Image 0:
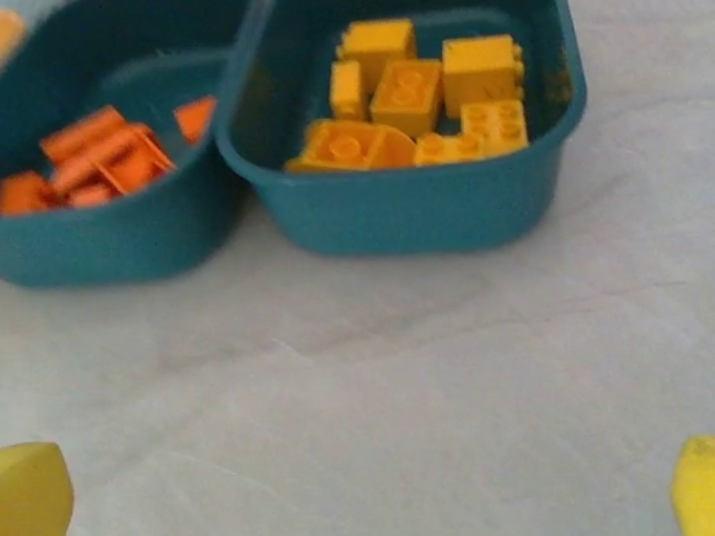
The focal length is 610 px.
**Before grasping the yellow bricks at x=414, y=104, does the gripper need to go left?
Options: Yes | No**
No

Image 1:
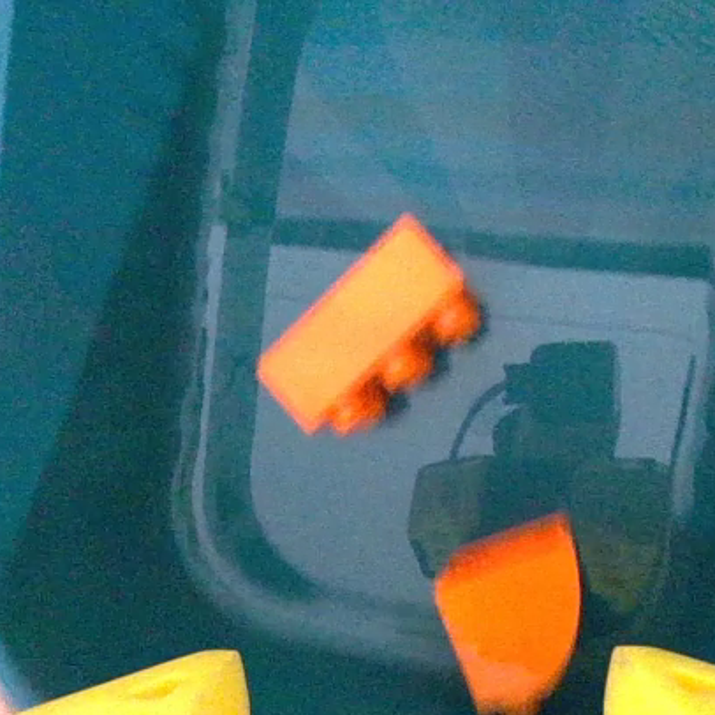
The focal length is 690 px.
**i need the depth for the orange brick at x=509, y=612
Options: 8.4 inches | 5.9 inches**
5.9 inches

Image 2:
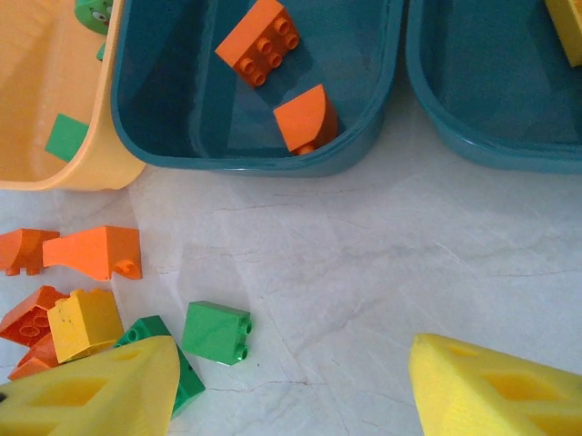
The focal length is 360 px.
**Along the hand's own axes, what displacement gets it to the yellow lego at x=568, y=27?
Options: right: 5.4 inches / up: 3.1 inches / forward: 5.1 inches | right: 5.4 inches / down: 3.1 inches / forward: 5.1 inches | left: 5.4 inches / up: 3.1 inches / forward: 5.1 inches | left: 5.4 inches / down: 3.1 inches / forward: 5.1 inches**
right: 5.4 inches / up: 3.1 inches / forward: 5.1 inches

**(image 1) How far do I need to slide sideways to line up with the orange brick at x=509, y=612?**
right: 0.8 inches

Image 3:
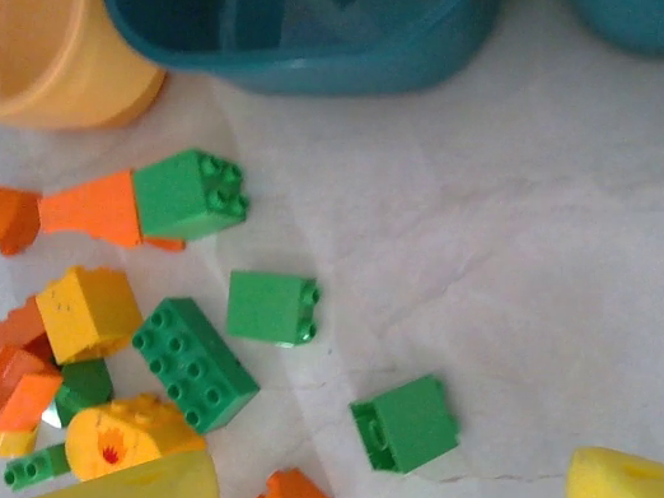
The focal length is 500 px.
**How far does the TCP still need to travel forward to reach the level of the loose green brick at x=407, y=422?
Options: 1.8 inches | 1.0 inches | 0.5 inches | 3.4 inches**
3.4 inches

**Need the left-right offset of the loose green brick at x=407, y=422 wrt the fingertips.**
right: 0.3 inches

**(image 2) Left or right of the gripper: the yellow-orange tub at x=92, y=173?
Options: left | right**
left

